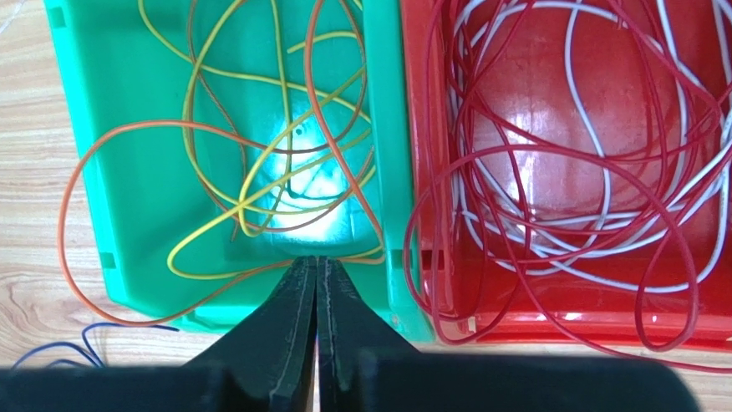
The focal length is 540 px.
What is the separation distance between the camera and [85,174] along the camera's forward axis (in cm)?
18.9

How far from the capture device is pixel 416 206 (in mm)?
167

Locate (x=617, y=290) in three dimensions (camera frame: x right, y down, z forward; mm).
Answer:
(95, 32, 214)

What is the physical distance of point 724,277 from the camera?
8.20 inches

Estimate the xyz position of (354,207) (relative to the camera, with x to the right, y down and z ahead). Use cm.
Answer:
(-0.6, 0.1, 25.3)

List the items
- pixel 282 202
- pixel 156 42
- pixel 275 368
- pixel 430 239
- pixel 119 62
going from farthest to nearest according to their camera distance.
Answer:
1. pixel 282 202
2. pixel 156 42
3. pixel 119 62
4. pixel 430 239
5. pixel 275 368

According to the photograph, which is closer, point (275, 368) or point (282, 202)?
point (275, 368)

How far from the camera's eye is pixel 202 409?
3.4 cm

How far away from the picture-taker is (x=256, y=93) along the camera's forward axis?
247mm

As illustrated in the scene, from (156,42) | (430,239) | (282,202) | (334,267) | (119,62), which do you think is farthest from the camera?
(282,202)

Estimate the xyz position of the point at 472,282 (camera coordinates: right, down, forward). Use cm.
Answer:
(4.2, 3.0, 21.9)

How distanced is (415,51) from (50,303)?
277mm

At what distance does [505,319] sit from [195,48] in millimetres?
174

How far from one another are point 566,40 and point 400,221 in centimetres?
10.6

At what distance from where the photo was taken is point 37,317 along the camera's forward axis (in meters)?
0.316

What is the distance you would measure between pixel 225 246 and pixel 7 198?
0.484ft

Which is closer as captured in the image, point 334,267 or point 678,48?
point 334,267

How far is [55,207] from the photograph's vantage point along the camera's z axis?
291mm

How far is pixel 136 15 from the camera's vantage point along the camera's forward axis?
20.5cm

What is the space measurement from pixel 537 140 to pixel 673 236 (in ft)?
0.208

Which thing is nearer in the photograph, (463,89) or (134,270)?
(134,270)

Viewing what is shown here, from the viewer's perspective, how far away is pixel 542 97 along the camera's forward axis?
22.5 cm

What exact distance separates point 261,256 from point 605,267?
154 millimetres
